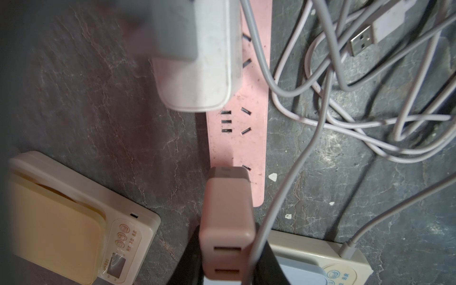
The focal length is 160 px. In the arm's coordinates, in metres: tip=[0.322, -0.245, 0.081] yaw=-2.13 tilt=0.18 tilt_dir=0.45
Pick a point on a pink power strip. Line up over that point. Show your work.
Pink power strip: pixel (236, 125)
Where the gripper would land: (226, 232)
Error right in the image ≈ 0.001 m
Error up in the image ≈ 0.050 m
Image right, in the arm's axes = (cos(yaw), sin(yaw)) = (cos(-2.13), sin(-2.13)) = (-0.531, -0.848)
Image up, in the arm's axes = (-sin(yaw), cos(yaw)) = (0.848, -0.531)
Move = error right × image right + error up × image up = 0.001 × (-0.531, -0.848) + 0.050 × (0.848, -0.531) = (0.042, -0.027) m
Target = tip + move = (0.322, -0.245) + (0.042, -0.027) = (0.364, -0.272) m
Length of the move = √(0.042² + (-0.027)²) = 0.050 m
Lined up before moving (within 0.02 m)? 0.050 ≥ 0.02, so no
